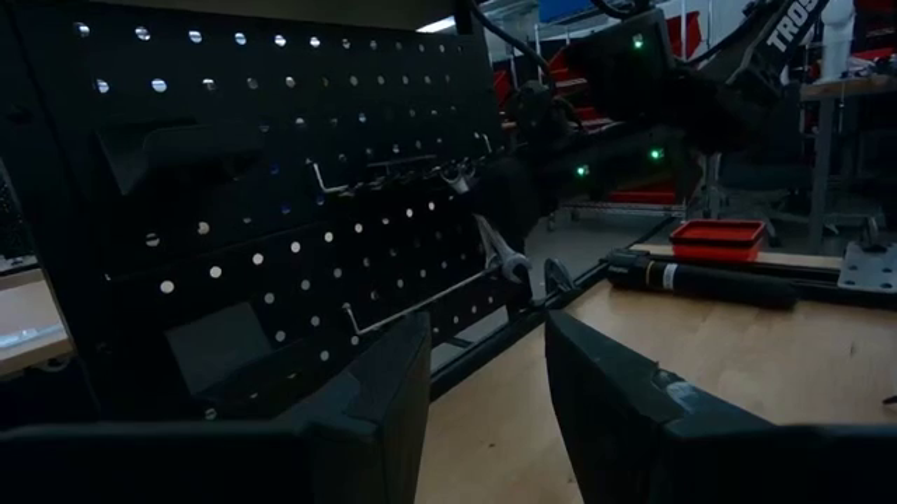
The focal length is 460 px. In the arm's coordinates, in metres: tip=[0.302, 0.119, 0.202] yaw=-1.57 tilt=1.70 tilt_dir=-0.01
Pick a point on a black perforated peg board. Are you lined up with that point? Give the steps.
Black perforated peg board: pixel (203, 251)
Where the gripper would land if lowered vertically: below the image
Error right in the image ≈ -0.186 m
Error up in the image ≈ 0.203 m
Image right, in the arm's axes = (cos(yaw), sin(yaw)) = (cos(-1.57), sin(-1.57)) = (0.001, -1.000)
Image up, in the arm's axes = (-sin(yaw), cos(yaw)) = (1.000, 0.001)
Move = error right · image right + error up · image up = -0.186 · (0.001, -1.000) + 0.203 · (1.000, 0.001) = (0.203, 0.186) m
New position = tip + move = (0.302, 0.119) + (0.203, 0.186) = (0.505, 0.305) m
Length of the move = √(0.203² + 0.186²) = 0.275 m
Lined up (within 0.02 m)? 0.275 ≥ 0.02, so no
